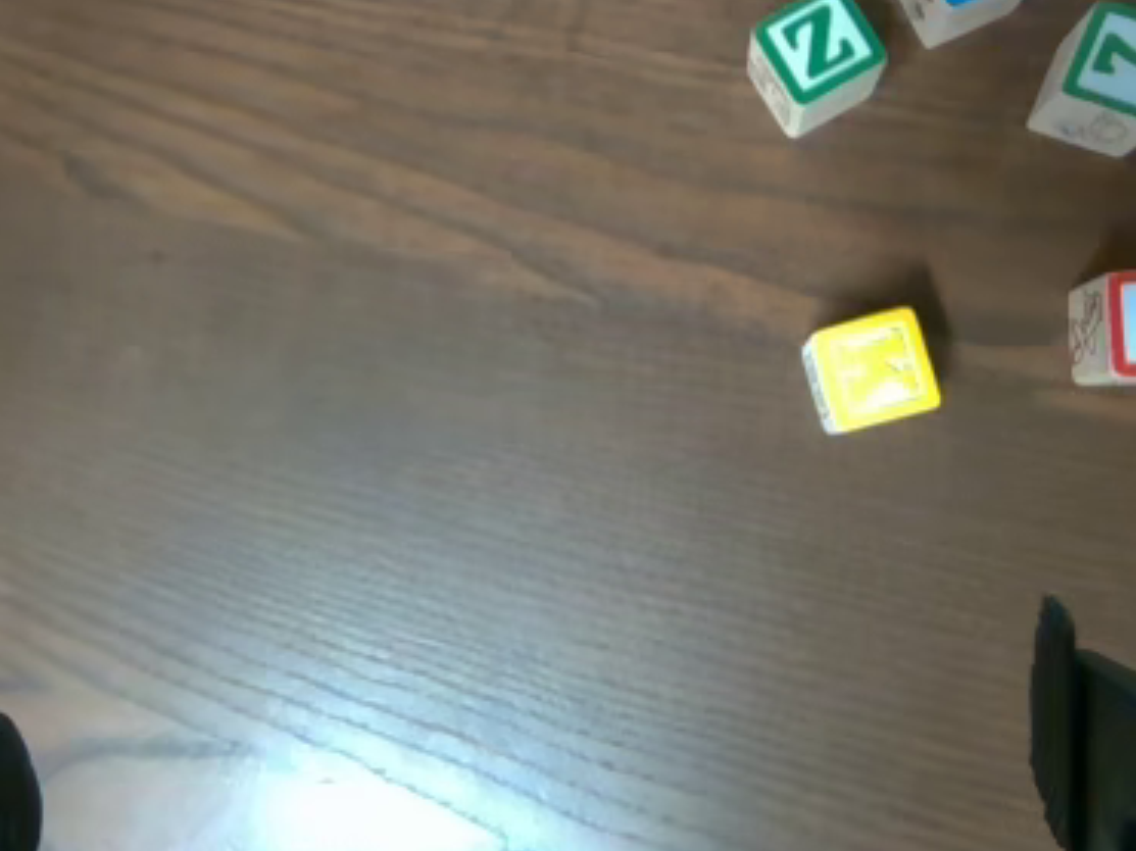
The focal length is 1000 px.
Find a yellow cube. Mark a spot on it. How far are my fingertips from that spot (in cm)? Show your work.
Where the fingertips would meet: pixel (499, 767), depth ≈ 9.5 cm
Yellow cube: pixel (868, 365), depth ≈ 28.7 cm
Ahead = object depth − fingertip depth = 28.7 − 9.5 = 19.2 cm
Right of the fingertips ≈ 10.6 cm
Down from the fingertips ≈ -4.6 cm
Distance = √(ahead² + right² + down²) = √(19.2² + 10.6² + (-4.6)²) = 22.4 cm
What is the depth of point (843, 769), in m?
0.310
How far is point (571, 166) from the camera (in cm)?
33.8
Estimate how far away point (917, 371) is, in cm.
28.4
